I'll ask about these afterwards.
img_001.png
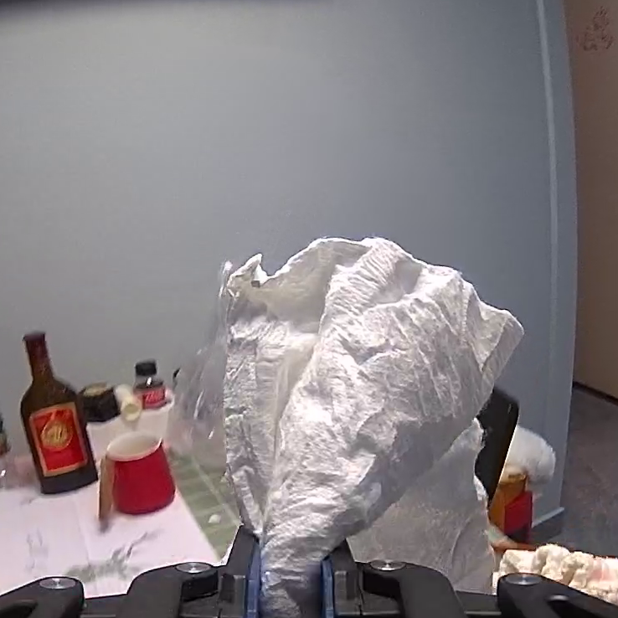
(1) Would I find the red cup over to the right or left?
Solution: left
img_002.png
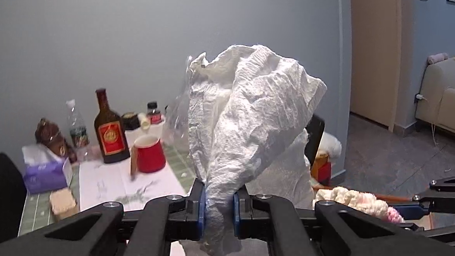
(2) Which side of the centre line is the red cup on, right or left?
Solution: left
